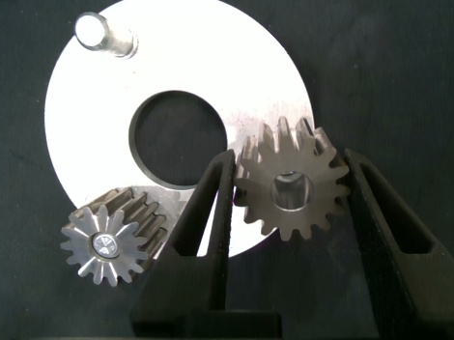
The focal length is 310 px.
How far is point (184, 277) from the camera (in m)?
0.070
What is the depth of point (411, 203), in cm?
16.8
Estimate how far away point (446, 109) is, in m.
0.154
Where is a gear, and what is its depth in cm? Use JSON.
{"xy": [288, 192], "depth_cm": 11.8}
